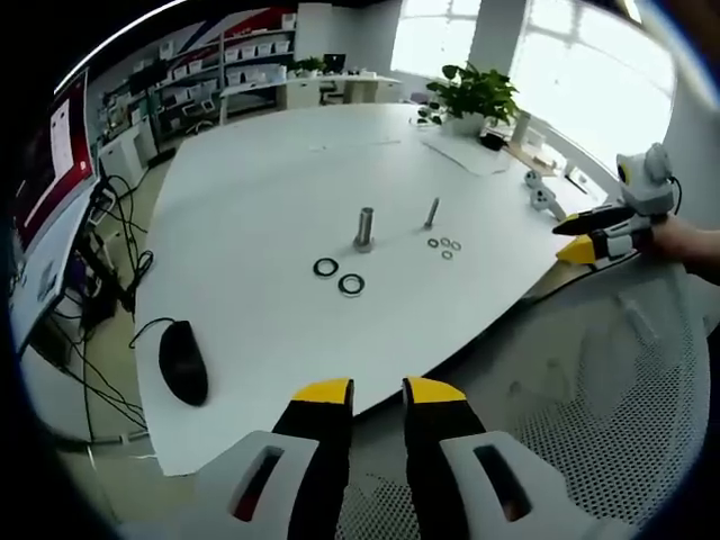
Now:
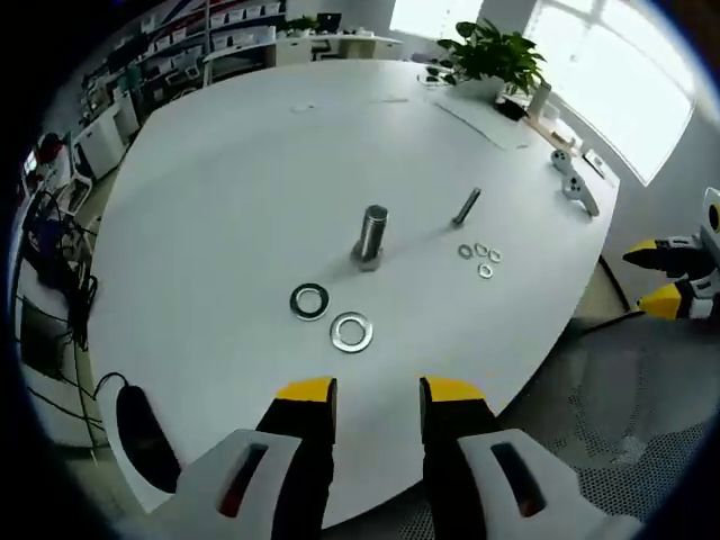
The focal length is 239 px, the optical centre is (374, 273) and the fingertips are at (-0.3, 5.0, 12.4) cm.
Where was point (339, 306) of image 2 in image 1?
[344, 271]
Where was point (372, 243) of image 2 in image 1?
[366, 232]
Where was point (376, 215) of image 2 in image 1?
[367, 211]
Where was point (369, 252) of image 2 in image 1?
[364, 239]
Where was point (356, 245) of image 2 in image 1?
[356, 236]
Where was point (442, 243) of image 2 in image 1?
[417, 238]
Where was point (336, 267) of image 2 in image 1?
[344, 250]
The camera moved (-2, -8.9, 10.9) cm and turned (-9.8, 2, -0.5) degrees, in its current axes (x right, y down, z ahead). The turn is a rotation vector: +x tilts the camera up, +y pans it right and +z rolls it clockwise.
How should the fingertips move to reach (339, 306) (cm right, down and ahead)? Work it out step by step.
Same point in image 1: (344, 271)
Lens distortion: small
Corrected for the turn = (344, 271) rotated by (9.8, -2, 0.5) degrees = (335, 229)
Parallax in y = 229 - 306 = -77 px
Pixels from centre = 229 - 273 = -44 px
Depth = (focal length * move down - pixels from centre * move ahead) / parallax = (239 * (-8.9) - (-44) * 10.9) / (-77) = (-2127.1 - (-479.6)) / (-77) = -1647.5 / (-77) = 21.4 cm
Right of the camera = (x - centre x) * depth / focal length = (339 - 374) * 21.4 / 239 = -3.1 cm
Down from the camera = (y - centre y) * depth / focal length = (306 - 273) * 21.4 / 239 = 3.0 cm
Offset = (right, down, depth) - fingertips = (-3.1, 3.0, 21.4) - (-0.3, 5.0, 12.4) = (-2.8, -2.0, 9.0) cm
Between the fingers? no
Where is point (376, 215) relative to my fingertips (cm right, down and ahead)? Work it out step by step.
Same point in image 1: (367, 211)
Lens distortion: small
Corrected for the turn = (367, 211) rotated by (9.8, -2, 0.5) degrees = (359, 165)
Parallax in y = 165 - 215 = -50 px
Pixels from centre = 165 - 273 = -108 px
Depth = (focal length * move down - pixels from centre * move ahead) / parallax = (239 * (-8.9) - (-108) * 10.9) / (-50) = (-2127.1 - (-1177.2)) / (-50) = -949.9 / (-50) = 19.0 cm
Right of the camera = (x - centre x) * depth / focal length = (376 - 374) * 19.0 / 239 = 0.2 cm
Down from the camera = (y - centre y) * depth / focal length = (215 - 273) * 19.0 / 239 = -4.6 cm
Offset = (right, down, depth) - fingertips = (0.2, -4.6, 19.0) - (-0.3, 5.0, 12.4) = (0.5, -9.6, 6.6) cm
Between the fingers? no
